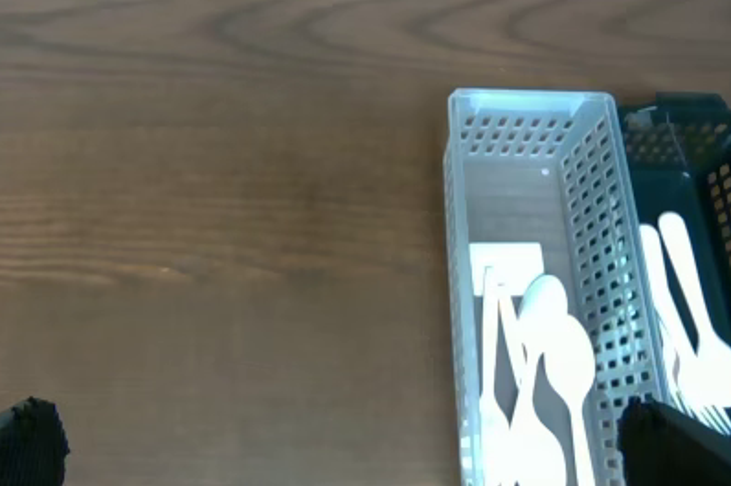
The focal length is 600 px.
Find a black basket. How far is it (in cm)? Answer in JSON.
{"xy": [709, 175], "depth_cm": 50.0}
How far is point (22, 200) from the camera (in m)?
0.50
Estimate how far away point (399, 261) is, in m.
0.49
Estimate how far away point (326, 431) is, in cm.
44.2
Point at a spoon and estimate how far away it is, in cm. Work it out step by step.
Position in the image: (719, 358)
Edge pixels: (678, 215), (730, 406)
Apparent span = sqrt((730 - 678)^2 + (406 - 215)^2) = 198 px
True span ≈ 15.4 cm
Depth = focal length * true span / apparent span = 600 * 15.4 / 198 = 46.7 cm
